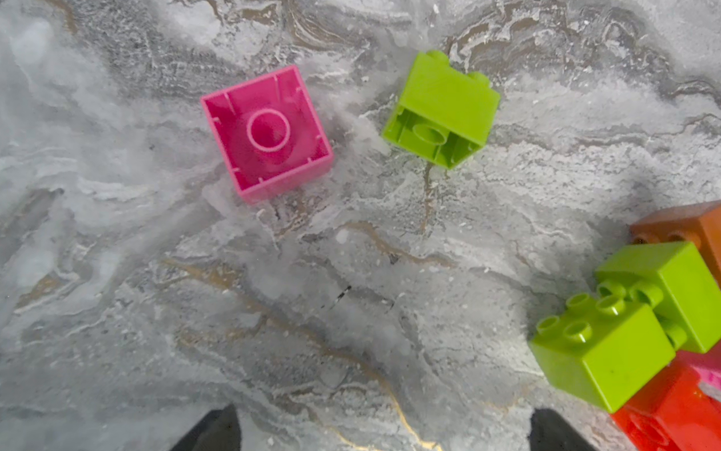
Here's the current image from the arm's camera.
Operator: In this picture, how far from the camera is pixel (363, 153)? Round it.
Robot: About 15 cm.
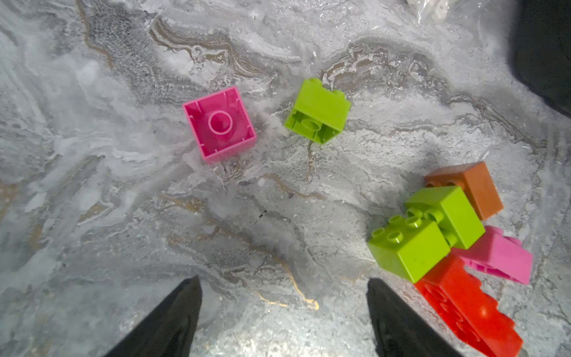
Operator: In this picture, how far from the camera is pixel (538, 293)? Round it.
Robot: About 18 cm.
